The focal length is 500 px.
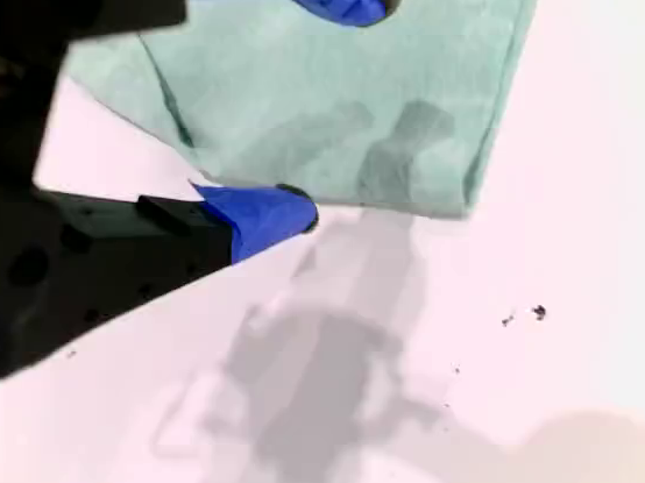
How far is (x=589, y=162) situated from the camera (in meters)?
0.11

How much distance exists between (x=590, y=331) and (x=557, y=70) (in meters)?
0.07

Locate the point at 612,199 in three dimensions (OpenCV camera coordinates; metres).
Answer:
(0.064, -0.010, 0.106)

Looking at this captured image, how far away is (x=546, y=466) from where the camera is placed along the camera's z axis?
0.10 m

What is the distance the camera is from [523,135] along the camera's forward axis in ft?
0.40

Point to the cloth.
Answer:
[431,76]

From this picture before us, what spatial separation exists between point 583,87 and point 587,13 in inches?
0.85

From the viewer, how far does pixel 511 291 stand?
0.11 metres

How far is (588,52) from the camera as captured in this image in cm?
11.7

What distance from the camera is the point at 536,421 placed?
0.10 m

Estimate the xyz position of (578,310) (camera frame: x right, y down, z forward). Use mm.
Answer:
(55, 16, 105)

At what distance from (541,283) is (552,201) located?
0.83 inches

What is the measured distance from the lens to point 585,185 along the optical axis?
11.0cm

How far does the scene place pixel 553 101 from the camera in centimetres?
11.8

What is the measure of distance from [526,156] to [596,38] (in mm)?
35
